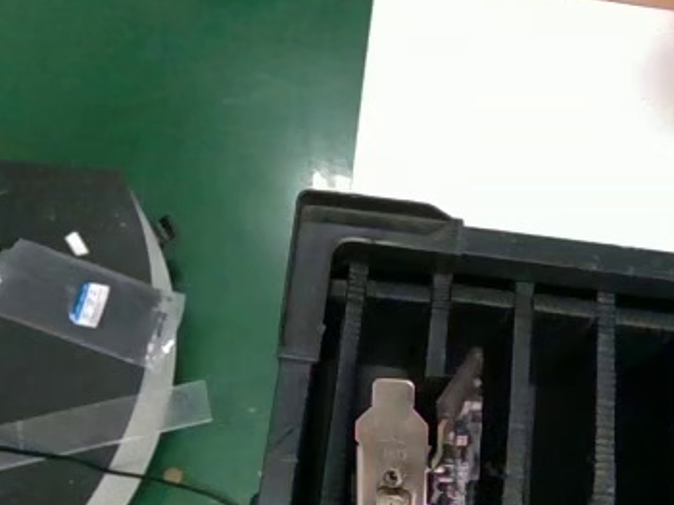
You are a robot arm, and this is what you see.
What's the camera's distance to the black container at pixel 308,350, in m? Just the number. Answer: 0.313
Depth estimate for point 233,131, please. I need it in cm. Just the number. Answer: 135.5
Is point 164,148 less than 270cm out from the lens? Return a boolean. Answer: True
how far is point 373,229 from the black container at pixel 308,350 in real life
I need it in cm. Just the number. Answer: 6.1
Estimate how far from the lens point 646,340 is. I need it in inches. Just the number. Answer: 14.1
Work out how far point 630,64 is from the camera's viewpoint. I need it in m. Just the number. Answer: 0.553
